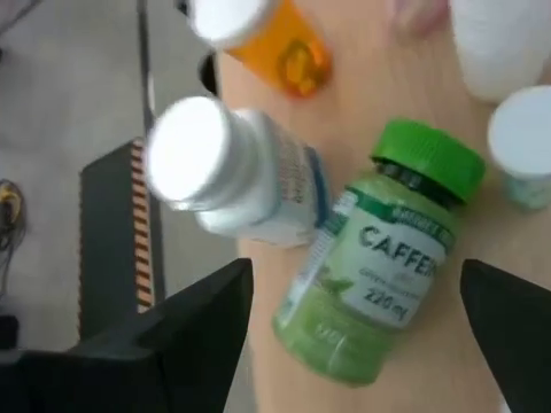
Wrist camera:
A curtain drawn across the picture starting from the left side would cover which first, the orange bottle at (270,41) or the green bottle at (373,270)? the orange bottle
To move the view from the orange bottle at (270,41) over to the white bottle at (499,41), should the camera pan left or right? right
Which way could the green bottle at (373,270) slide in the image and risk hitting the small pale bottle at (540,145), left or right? right
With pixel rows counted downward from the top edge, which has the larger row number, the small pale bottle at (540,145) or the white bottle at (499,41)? the small pale bottle
